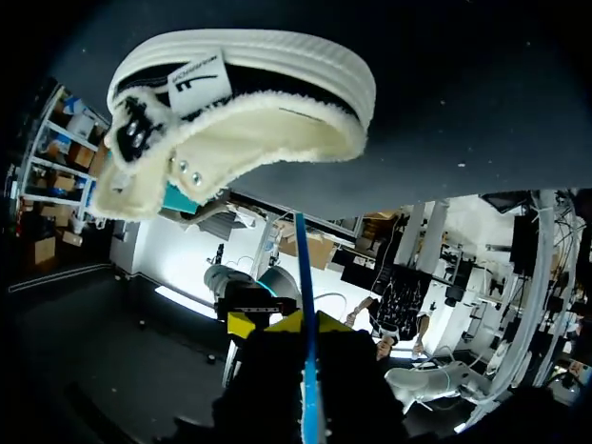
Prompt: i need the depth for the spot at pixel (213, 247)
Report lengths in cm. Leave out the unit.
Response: 321.8

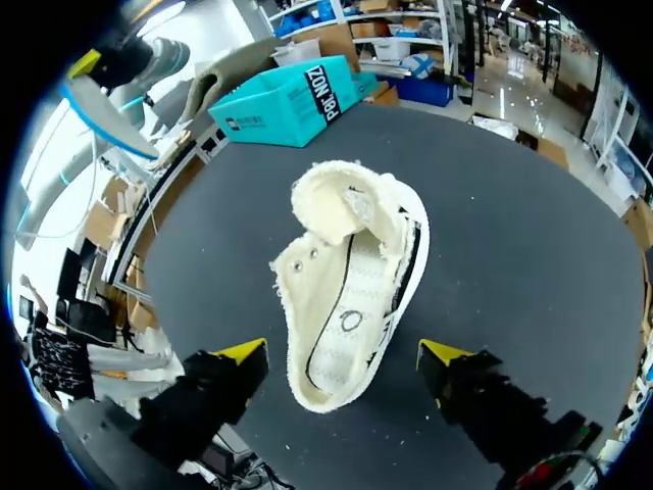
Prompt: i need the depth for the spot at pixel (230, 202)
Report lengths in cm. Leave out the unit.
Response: 39.1

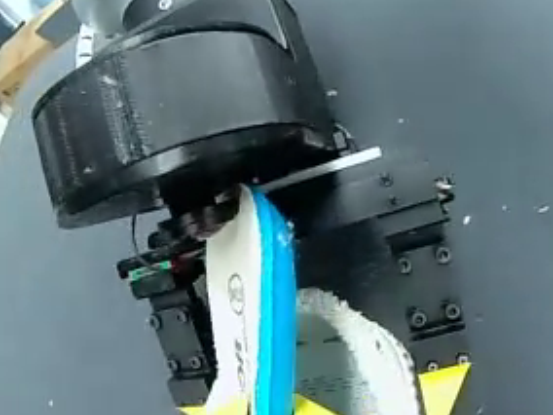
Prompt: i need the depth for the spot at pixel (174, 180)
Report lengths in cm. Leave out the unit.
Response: 8.4

